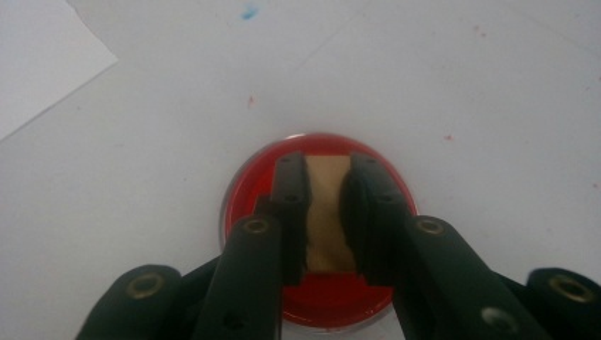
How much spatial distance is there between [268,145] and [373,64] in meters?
0.076

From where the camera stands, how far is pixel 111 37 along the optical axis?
0.164m

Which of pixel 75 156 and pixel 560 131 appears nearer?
pixel 75 156

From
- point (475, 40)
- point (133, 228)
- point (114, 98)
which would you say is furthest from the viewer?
point (475, 40)

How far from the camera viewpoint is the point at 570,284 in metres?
0.060

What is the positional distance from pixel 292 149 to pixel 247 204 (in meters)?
0.030

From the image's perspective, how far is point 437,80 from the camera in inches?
6.62

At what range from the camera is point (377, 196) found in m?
0.080

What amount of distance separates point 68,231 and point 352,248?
0.116 meters

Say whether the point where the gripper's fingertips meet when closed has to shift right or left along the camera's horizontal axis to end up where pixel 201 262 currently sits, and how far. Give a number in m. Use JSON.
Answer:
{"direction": "left", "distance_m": 0.048}

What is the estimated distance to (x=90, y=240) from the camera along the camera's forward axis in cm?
12.5

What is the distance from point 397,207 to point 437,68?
0.414 ft

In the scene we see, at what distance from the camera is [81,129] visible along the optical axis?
0.470 feet

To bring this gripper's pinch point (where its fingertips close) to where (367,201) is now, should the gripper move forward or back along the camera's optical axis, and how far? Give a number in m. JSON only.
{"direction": "back", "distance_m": 0.031}

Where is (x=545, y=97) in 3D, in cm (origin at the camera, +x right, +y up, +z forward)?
(13.6, 4.1, 16.9)

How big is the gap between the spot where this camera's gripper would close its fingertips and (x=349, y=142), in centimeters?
3.3

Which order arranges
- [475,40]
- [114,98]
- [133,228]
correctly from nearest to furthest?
[133,228], [114,98], [475,40]

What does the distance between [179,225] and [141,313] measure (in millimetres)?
79

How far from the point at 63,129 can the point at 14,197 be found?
0.035 meters

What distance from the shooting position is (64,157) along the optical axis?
13.8cm

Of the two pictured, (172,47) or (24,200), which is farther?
(172,47)

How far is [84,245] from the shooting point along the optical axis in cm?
12.4

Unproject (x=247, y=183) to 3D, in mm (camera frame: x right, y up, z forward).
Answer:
(-21, -5, 123)

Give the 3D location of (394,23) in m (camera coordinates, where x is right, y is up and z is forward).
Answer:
(0.057, 0.088, 0.182)

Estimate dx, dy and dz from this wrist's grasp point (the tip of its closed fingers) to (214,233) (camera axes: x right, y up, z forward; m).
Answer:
(-0.045, -0.018, 0.017)

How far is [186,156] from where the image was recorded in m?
0.142

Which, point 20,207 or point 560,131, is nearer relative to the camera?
point 20,207
